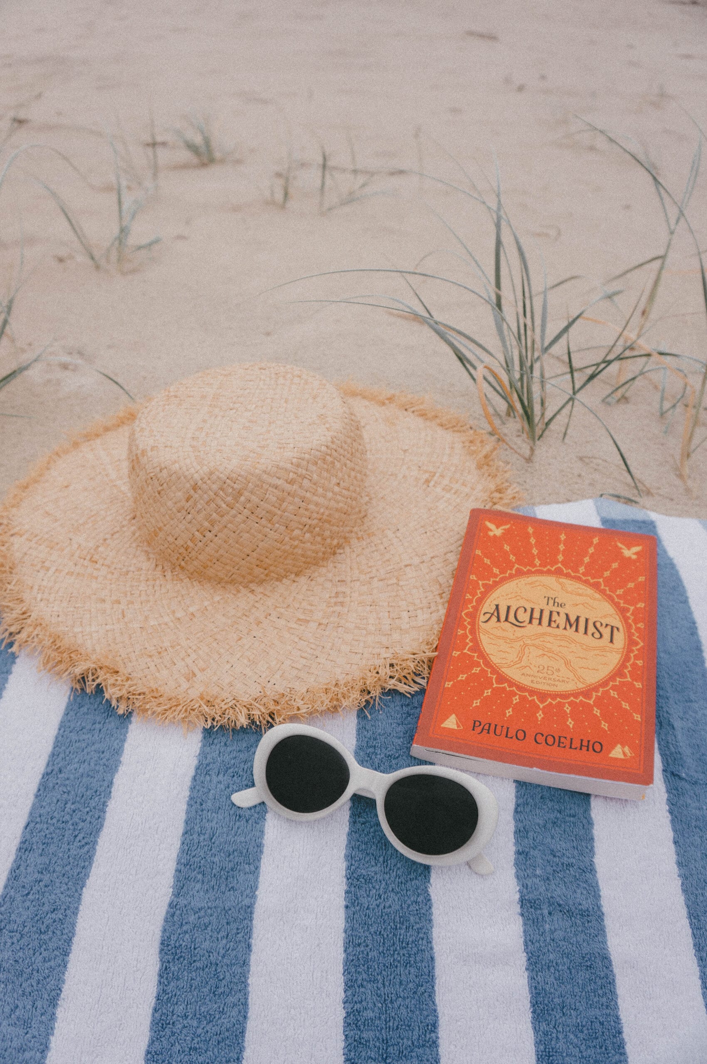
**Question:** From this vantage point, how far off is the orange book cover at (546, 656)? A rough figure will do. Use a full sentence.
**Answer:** Along the camera's viewing axis, the orange book cover at (546, 656) is 0.56 m out.

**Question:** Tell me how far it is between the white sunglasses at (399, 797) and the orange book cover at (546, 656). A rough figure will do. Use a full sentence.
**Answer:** A straight line from the white sunglasses at (399, 797) to the orange book cover at (546, 656) would be 0.14 m long.

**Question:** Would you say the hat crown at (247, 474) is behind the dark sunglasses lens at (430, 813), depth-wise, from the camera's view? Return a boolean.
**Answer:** True

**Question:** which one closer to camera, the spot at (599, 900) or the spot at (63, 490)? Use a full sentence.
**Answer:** The nearer to the camera, of the spot at (599, 900) and the spot at (63, 490), is the spot at (599, 900).

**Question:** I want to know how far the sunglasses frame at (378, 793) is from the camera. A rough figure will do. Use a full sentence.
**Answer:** The distance between the lens and the sunglasses frame at (378, 793) is 0.50 m.

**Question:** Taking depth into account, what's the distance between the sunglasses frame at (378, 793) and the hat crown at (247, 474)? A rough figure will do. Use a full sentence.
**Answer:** Going straight from the sunglasses frame at (378, 793) to the hat crown at (247, 474) covers 0.22 m.

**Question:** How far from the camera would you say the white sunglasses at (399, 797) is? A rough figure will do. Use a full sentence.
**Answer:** The scene depth at the white sunglasses at (399, 797) is 0.50 m.

